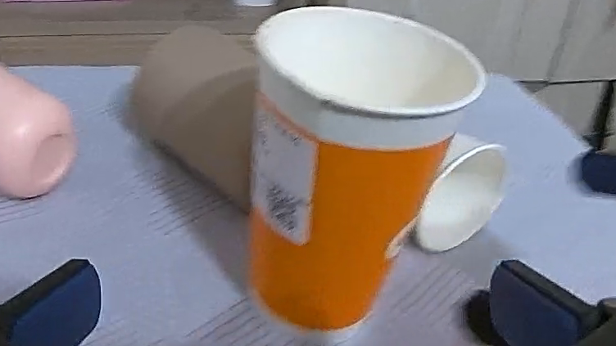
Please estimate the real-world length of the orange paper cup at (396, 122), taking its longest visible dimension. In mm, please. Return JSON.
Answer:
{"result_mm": 137}
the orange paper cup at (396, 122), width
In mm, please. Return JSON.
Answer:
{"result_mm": 71}
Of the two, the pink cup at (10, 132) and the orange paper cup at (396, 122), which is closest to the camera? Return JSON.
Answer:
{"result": "orange paper cup"}
